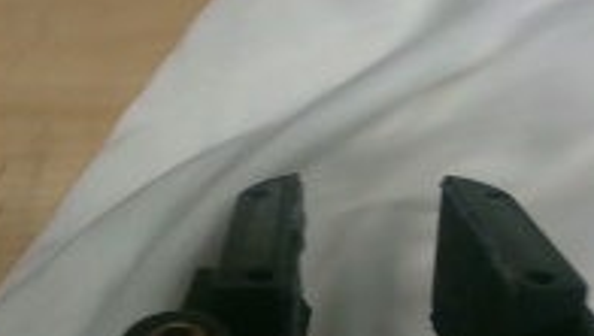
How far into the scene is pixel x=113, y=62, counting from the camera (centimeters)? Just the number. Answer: 16.0
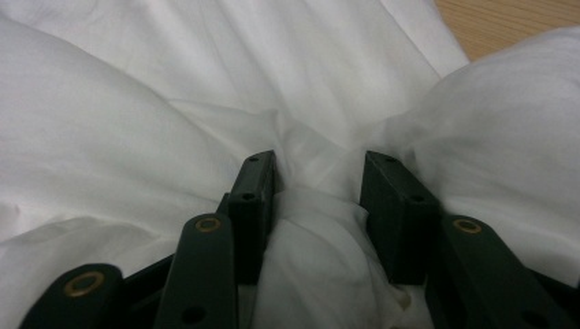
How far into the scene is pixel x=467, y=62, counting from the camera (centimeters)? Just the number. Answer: 13.7
